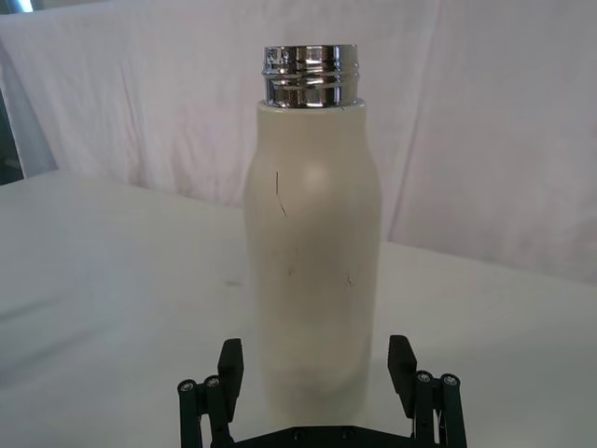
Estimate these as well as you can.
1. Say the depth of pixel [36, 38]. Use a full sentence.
Along the camera's viewing axis, pixel [36, 38] is 74.0 cm out.
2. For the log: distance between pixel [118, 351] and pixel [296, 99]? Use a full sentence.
distance from pixel [118, 351] to pixel [296, 99] is roughly 28.8 cm
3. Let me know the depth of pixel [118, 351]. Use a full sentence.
Pixel [118, 351] is at a depth of 31.2 cm.
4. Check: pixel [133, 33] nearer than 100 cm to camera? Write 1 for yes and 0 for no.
1
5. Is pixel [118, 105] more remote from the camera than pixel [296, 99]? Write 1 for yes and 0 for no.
1
